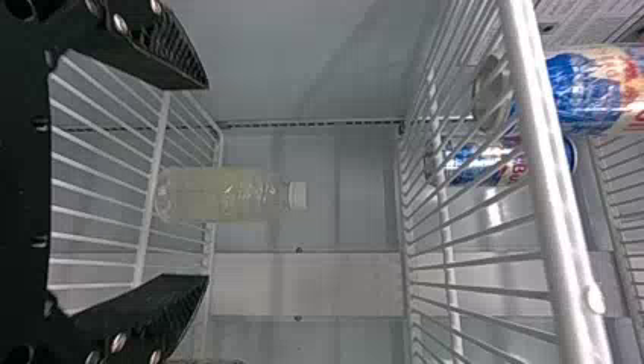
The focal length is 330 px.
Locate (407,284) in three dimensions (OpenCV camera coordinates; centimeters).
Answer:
(10.7, 13.8, 43.5)

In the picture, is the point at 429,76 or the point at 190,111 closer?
the point at 429,76

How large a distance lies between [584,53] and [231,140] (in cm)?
45.6

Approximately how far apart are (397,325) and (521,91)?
0.391m

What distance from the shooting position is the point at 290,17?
0.968 feet

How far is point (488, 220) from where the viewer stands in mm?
485

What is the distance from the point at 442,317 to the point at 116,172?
529mm

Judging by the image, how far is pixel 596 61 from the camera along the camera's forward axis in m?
0.178

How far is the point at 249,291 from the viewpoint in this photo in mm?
455

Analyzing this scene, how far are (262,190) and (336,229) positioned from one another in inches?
7.66

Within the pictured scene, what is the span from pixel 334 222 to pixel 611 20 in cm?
37.9

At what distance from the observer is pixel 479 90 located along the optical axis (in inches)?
8.27

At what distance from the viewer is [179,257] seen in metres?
0.465

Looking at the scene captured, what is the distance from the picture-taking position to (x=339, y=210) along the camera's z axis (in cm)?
50.0

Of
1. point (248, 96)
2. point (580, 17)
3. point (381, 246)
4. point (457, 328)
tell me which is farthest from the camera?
point (381, 246)

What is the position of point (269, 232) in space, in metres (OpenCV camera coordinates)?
(-0.086, 0.079, 0.496)

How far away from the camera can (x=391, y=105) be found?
0.445 m

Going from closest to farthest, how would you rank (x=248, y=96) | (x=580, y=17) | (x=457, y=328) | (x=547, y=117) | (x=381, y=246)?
(x=547, y=117) < (x=457, y=328) < (x=580, y=17) < (x=248, y=96) < (x=381, y=246)

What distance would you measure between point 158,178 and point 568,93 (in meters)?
0.344

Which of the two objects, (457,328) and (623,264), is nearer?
(457,328)

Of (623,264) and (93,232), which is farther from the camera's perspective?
(93,232)

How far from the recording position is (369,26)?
306mm

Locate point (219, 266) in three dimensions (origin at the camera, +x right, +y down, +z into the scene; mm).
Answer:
(-152, 122, 466)
